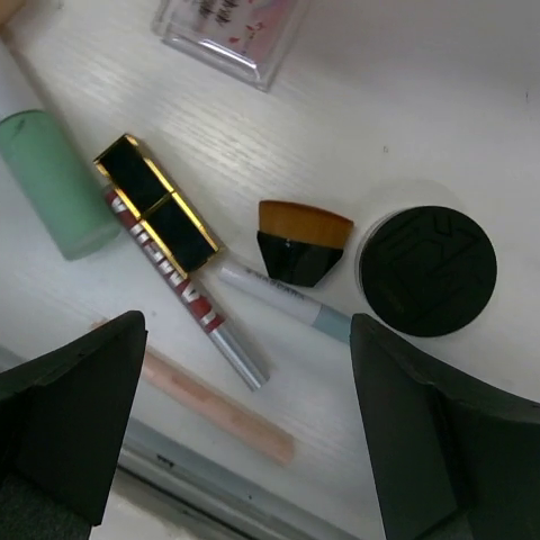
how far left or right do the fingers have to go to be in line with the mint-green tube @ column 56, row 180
Left by 94 mm

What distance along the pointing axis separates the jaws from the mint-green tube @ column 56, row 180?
Roughly 86 mm

